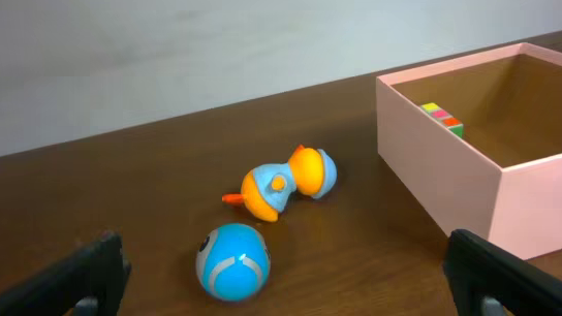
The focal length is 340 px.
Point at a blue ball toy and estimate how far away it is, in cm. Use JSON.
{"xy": [233, 255], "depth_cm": 25.0}
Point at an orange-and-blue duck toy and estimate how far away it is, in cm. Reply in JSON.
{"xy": [305, 176], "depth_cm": 34.6}
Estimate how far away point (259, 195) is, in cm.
32.9
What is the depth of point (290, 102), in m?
0.593
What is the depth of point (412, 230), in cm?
31.0
